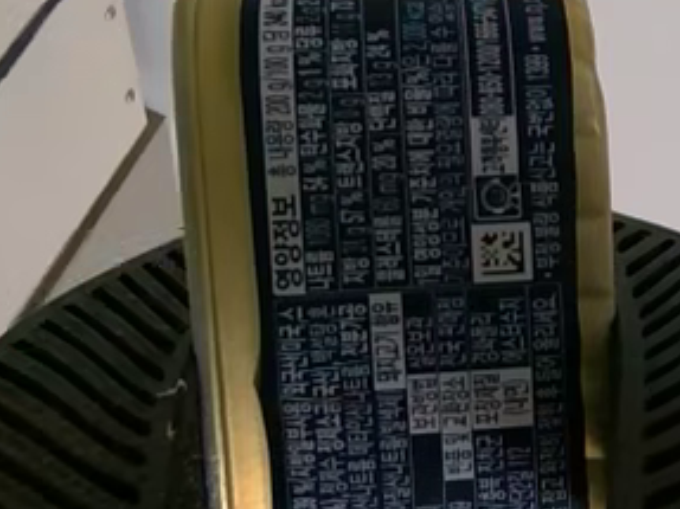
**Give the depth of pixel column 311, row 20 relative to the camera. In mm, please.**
102 millimeters

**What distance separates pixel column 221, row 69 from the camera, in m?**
0.103 meters

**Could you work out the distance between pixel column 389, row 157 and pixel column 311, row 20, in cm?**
1.7 centimeters

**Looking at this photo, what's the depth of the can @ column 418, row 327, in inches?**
4.1 inches

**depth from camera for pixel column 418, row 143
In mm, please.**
102 millimeters

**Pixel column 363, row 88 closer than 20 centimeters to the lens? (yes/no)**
Yes

